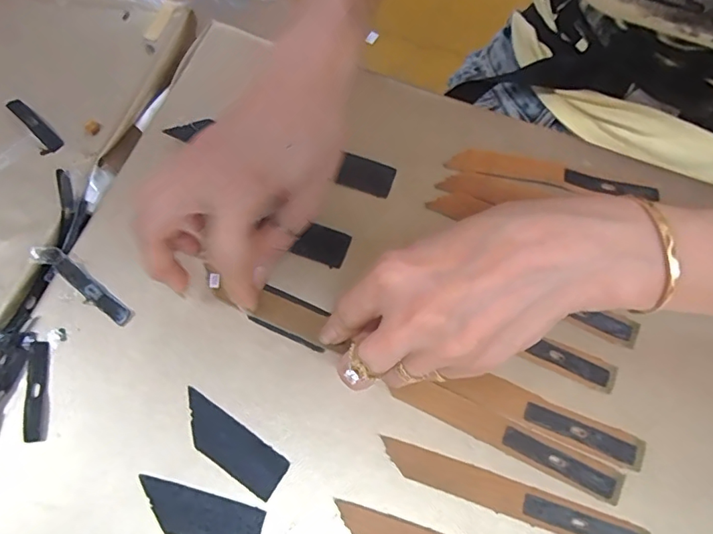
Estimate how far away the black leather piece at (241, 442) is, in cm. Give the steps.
Opposite edges: (187, 392), (287, 470)
Real size: about 6.6 cm
Apparent size = sqrt((287 - 187)^2 + (470 - 392)^2) = 127 px
Focal length: about 500 px
Distance from the camera = focal length * real size / apparent size = 500 * 6.6 / 127 = 26.0 cm
